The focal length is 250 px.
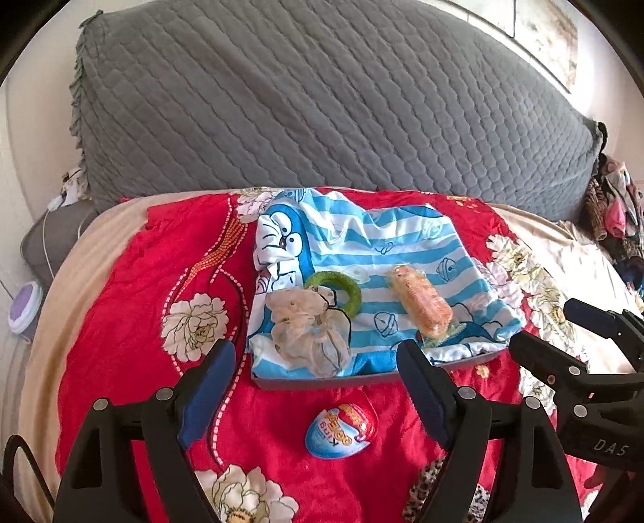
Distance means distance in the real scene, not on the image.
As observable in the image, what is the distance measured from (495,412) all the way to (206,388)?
106 millimetres

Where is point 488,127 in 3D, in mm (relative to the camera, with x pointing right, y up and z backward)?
(488, 426, -495)

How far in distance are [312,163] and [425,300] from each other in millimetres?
423

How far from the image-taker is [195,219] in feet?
1.287

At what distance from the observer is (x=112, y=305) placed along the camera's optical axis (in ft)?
0.814

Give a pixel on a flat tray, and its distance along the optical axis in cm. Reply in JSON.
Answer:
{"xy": [322, 380], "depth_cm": 21.7}

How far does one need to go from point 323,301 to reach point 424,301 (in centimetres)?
11.4

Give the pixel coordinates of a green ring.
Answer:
[350,292]

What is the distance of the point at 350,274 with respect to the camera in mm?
349

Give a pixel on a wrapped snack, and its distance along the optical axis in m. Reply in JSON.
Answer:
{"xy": [421, 302], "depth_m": 0.252}

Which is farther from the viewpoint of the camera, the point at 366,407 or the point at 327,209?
the point at 327,209

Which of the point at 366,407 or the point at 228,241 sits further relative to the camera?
the point at 228,241

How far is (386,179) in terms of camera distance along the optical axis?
578mm

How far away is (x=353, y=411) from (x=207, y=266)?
265 mm

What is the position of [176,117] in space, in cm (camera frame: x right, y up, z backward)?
(-31.5, 35.1, -40.1)

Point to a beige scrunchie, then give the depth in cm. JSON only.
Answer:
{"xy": [308, 334], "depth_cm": 20.9}

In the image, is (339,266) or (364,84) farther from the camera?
(364,84)

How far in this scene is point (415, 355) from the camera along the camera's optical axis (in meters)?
0.098

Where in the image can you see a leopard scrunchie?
(427, 483)

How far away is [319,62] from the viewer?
387 mm

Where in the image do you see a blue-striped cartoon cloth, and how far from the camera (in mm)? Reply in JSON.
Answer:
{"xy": [407, 241], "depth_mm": 358}

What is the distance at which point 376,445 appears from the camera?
201mm

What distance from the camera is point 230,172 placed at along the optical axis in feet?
1.688
